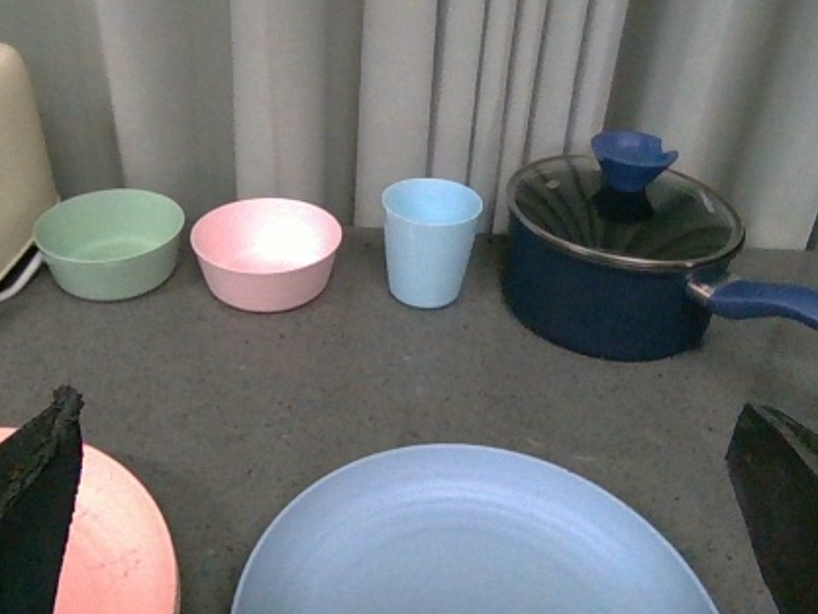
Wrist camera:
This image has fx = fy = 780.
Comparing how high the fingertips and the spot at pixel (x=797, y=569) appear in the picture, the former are higher.
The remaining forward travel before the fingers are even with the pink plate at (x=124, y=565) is 17.5cm.
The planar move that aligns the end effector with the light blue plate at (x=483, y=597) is 6.4cm right and 27.1cm down.
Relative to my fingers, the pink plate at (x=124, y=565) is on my left.
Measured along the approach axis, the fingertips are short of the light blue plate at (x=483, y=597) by 17.2cm.
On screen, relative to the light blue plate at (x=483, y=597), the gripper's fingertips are higher.
